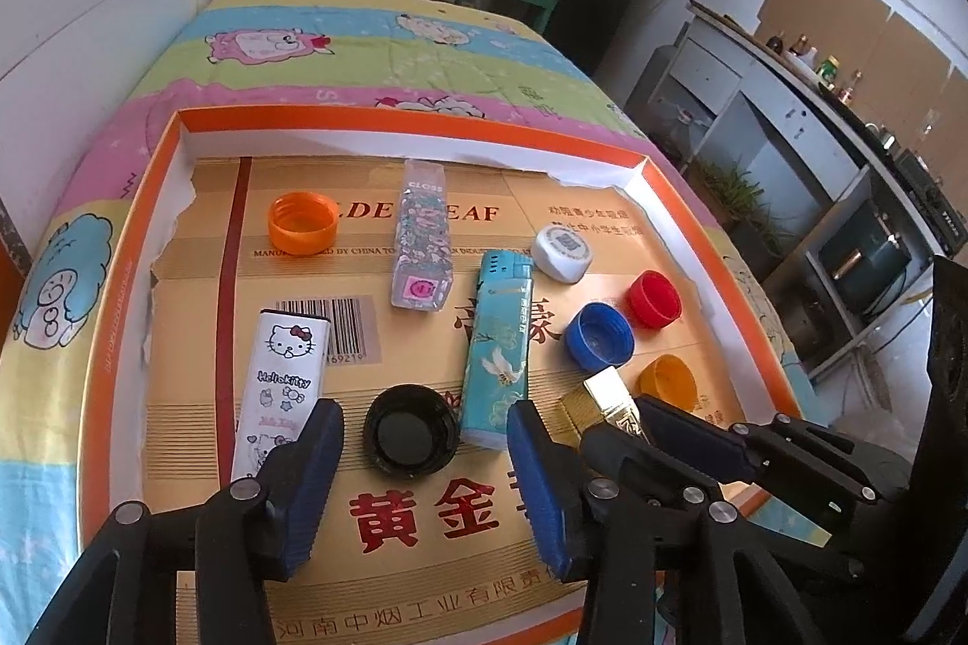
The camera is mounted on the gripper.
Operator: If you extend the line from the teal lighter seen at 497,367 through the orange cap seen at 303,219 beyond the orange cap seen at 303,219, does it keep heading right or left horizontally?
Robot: left
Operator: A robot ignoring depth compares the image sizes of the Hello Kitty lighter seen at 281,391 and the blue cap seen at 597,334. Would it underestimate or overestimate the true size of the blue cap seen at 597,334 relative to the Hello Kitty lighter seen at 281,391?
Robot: underestimate
